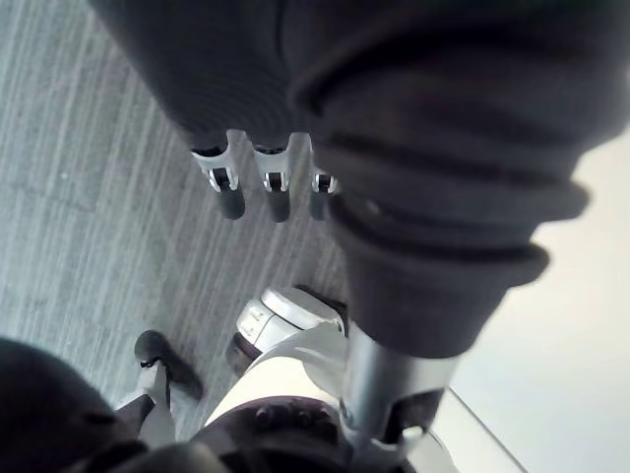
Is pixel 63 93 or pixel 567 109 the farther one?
pixel 63 93

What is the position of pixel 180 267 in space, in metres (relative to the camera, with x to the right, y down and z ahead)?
(-0.279, 0.044, 0.578)

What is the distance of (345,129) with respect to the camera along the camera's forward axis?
0.07 m

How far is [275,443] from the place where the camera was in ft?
0.33

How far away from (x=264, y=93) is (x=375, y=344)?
70mm

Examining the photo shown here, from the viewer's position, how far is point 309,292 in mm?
581

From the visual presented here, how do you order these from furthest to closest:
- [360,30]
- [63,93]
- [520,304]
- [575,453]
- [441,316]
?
[63,93]
[520,304]
[575,453]
[441,316]
[360,30]

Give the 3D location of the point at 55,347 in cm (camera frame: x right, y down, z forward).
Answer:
(-54.8, 20.9, 60.3)

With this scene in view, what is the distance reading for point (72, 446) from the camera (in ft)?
0.23

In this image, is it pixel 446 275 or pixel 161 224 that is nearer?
pixel 446 275

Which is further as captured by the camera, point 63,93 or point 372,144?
point 63,93

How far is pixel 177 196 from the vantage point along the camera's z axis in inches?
21.91

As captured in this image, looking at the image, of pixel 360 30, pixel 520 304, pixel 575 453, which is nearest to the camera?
pixel 360 30

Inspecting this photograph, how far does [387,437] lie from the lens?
0.09m

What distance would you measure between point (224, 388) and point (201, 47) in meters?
0.68

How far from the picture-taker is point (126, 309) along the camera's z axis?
0.59m

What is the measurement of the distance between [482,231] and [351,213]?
3.0 centimetres

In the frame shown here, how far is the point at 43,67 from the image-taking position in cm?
52.3

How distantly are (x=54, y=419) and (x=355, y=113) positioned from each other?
0.335 ft

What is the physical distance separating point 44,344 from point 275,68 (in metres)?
0.81

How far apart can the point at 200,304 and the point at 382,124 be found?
60.4cm

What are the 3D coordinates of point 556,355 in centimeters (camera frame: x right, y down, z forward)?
(17.9, 8.5, 23.1)

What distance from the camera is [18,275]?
0.58 m
